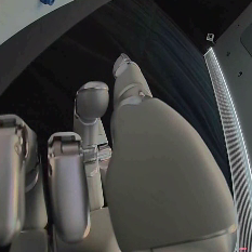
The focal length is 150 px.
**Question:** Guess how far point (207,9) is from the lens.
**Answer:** 2.12 m

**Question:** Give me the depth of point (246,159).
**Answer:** 1.09 m

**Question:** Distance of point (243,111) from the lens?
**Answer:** 1.32 m

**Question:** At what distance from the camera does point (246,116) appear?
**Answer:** 1.28 m

